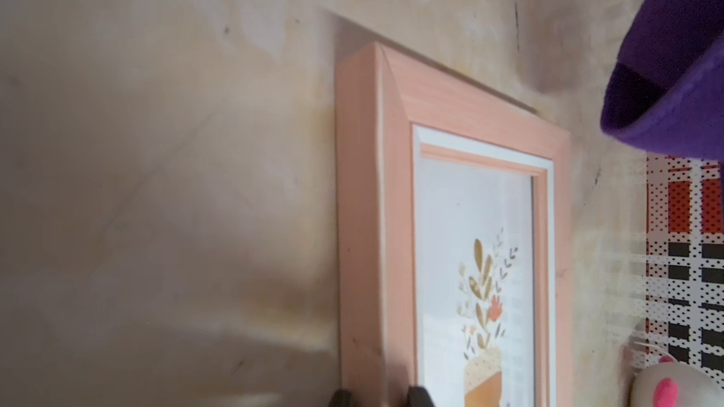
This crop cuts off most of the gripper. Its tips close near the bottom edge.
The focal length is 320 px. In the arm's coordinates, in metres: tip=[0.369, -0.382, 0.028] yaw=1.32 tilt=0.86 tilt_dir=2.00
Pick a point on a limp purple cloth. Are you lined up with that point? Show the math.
Limp purple cloth: at (714, 90)
Where the gripper would land, going straight down: (375, 404)
Offset right in the image ~ 0.096 m
Offset up in the image ~ 0.095 m
Image right, in the arm's axes = (cos(yaw), sin(yaw)) = (cos(1.32), sin(1.32)) = (0.248, 0.969)
Image up, in the arm's axes = (-sin(yaw), cos(yaw)) = (-0.969, 0.248)
Move = offset right * image right + offset up * image up = 0.096 * (0.248, 0.969) + 0.095 * (-0.969, 0.248) = (-0.068, 0.117) m
Goal = tip + move = (0.369, -0.382) + (-0.068, 0.117) = (0.301, -0.265) m
Length of the move = sqrt((-0.068)**2 + 0.117**2) = 0.135 m
Lined up (within 0.02 m)? 0.135 >= 0.02, so no
